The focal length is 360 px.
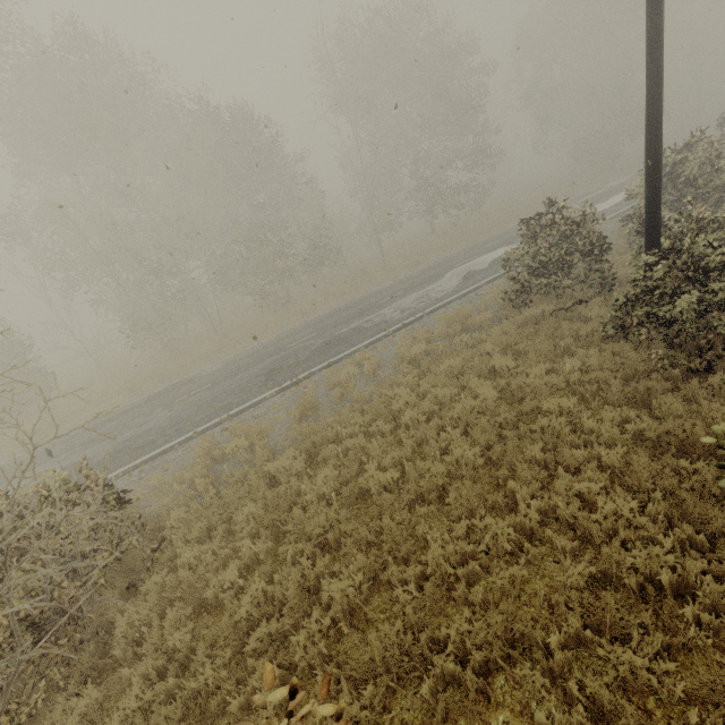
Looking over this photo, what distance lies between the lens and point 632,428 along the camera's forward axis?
6.11 metres

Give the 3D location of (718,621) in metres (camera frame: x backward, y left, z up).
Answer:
(-3.62, -3.55, -2.58)

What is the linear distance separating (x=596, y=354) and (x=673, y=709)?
627cm

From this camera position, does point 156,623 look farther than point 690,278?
No

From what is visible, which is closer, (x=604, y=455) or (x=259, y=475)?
(x=604, y=455)

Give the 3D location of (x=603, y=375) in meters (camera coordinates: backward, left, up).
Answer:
(-7.23, -4.80, -0.26)

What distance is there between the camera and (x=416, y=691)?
407cm

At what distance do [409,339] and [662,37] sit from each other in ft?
29.1

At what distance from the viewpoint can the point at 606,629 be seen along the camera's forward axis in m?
3.67

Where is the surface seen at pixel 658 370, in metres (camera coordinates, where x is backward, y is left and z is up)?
(-7.16, -5.85, -0.17)

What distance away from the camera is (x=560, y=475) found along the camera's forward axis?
579cm

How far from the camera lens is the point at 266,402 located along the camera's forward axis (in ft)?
39.5

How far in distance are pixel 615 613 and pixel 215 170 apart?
2555cm

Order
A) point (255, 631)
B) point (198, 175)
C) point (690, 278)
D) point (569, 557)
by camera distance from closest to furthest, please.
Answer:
point (569, 557), point (255, 631), point (690, 278), point (198, 175)

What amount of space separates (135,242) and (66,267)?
6636 millimetres

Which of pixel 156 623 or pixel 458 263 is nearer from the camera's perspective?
pixel 156 623

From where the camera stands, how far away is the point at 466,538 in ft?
18.2

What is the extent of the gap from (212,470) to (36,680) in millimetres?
4687

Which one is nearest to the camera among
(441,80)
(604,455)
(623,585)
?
(623,585)

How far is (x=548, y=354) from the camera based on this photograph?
852cm

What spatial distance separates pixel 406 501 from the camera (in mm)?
6316

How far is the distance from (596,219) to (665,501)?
28.1 ft

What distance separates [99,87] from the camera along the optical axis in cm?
1941
